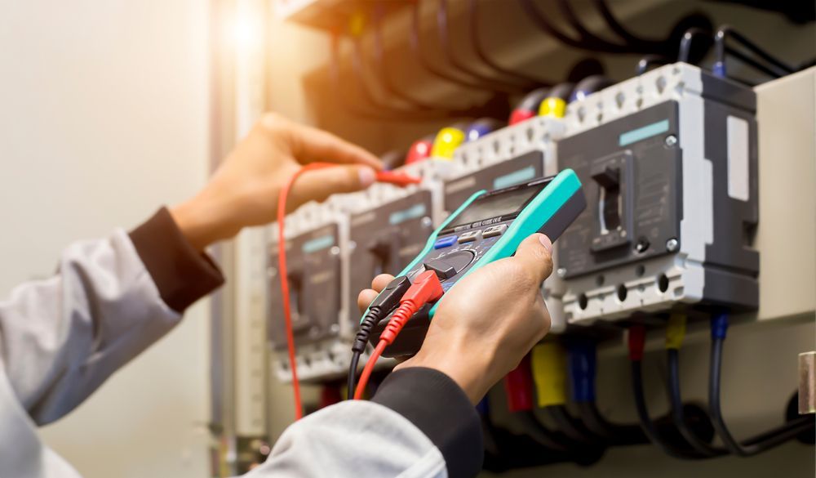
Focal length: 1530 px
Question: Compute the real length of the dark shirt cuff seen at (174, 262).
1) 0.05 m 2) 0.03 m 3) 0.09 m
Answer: 3

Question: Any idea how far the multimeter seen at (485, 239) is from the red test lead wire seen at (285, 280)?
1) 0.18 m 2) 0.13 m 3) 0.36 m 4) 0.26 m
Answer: 3

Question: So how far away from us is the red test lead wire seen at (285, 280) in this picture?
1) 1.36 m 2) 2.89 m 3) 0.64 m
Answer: 1

